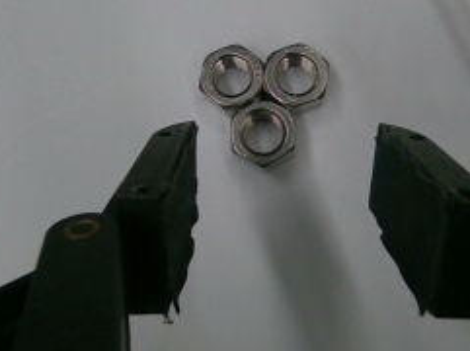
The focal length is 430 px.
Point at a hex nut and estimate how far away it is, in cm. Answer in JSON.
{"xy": [297, 55], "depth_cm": 15.4}
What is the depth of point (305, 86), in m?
0.157
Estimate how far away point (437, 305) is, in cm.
7.4
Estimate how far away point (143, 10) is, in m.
0.171
